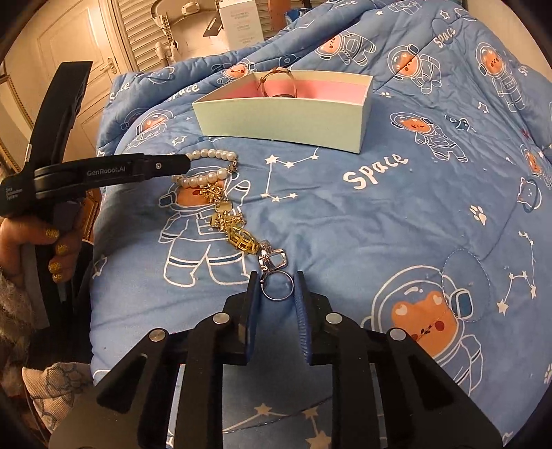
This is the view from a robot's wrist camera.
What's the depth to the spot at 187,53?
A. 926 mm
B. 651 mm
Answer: A
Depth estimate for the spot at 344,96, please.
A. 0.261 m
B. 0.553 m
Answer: A
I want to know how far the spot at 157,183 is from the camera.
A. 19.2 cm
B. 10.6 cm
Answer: A
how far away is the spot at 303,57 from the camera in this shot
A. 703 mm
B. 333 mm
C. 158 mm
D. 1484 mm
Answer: B
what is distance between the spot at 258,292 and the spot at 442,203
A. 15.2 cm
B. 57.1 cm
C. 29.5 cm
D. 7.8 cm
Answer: A
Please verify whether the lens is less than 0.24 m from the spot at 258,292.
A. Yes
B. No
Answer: A
